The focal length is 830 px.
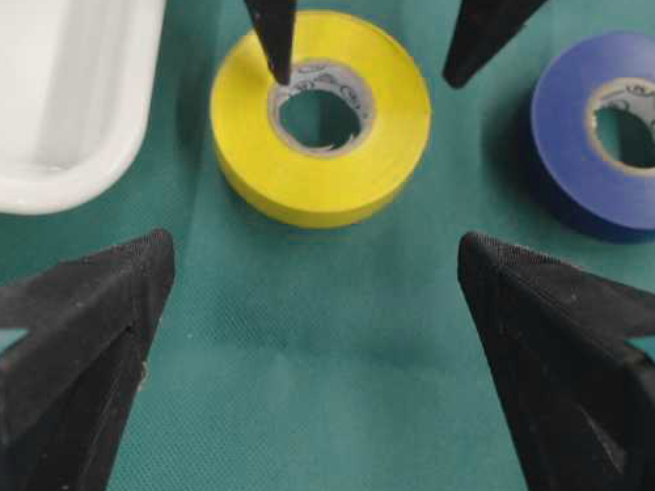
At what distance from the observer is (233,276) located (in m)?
0.274

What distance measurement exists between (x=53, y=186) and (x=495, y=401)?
0.504 ft

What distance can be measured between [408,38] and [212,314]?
125 mm

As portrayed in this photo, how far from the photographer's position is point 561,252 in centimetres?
29.1

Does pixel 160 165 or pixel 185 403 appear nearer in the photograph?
pixel 185 403

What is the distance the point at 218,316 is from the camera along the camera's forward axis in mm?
270

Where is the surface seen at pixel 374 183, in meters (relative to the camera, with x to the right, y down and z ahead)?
(0.015, -0.020, 0.270)

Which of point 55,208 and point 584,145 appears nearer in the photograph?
point 55,208

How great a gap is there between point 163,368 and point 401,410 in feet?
0.252

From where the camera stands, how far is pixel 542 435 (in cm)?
13.1

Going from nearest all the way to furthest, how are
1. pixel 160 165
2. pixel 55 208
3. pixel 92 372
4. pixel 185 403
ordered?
pixel 92 372 < pixel 55 208 < pixel 185 403 < pixel 160 165

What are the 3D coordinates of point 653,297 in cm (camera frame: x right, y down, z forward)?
(4.6, 0.7, 12.0)

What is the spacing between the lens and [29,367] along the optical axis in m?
0.099

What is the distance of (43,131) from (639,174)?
0.201 metres

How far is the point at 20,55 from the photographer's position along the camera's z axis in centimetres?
28.5

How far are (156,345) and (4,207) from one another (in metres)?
0.065

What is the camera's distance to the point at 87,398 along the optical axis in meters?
0.134

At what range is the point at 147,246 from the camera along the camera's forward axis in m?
0.147

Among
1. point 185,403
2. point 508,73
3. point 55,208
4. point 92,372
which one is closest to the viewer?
point 92,372

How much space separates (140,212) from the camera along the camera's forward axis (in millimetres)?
276

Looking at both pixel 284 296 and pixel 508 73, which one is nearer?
pixel 284 296

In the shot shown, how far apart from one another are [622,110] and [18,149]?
8.48 inches

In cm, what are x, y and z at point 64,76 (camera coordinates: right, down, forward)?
(-9.1, -5.9, 28.5)
